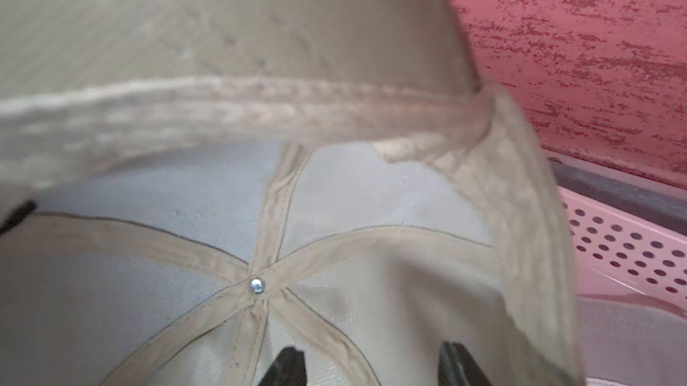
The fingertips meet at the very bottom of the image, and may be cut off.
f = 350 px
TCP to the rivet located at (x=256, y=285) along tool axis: 4 inches
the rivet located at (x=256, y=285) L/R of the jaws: left
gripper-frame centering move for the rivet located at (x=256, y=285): left by 3 inches / down by 3 inches
